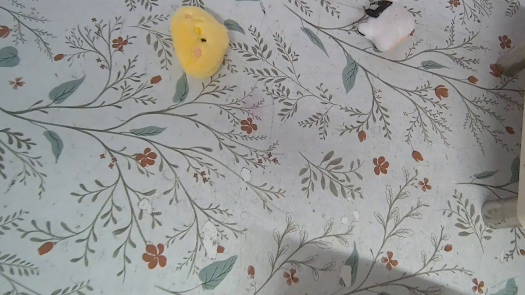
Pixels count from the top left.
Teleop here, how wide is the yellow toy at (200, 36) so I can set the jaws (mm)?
The yellow toy at (200, 36): about 47 mm.

